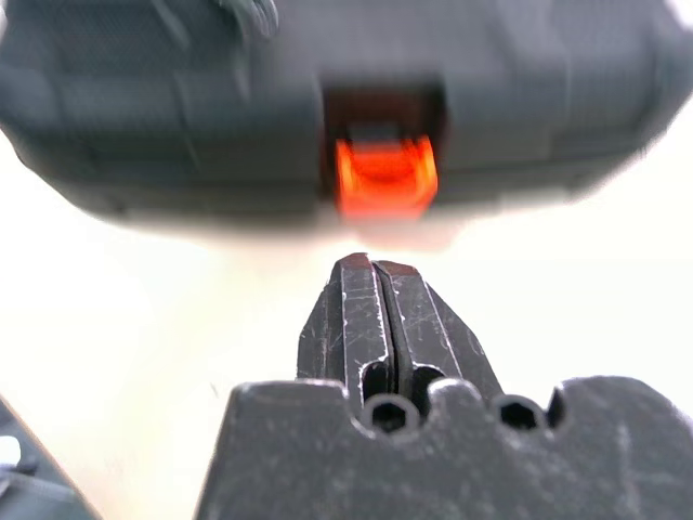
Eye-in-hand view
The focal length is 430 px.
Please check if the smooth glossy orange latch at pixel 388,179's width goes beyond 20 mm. Yes.
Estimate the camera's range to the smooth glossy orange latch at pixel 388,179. 14.1 cm.
